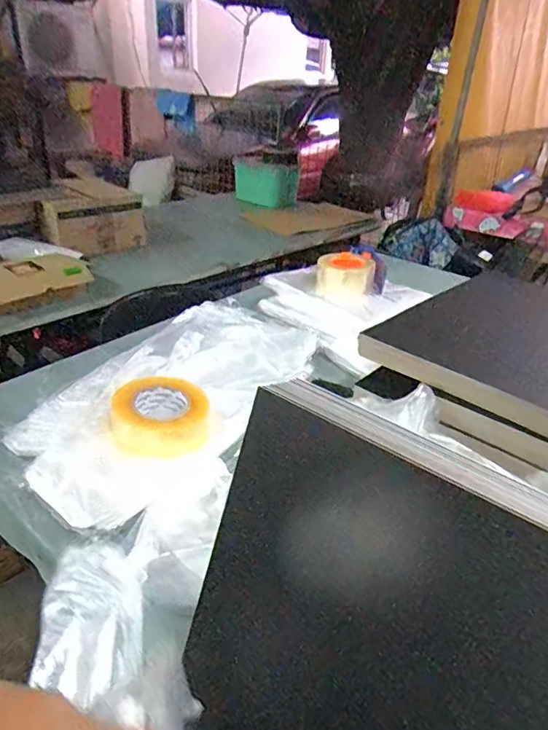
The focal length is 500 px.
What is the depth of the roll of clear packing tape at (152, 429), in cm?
70.6
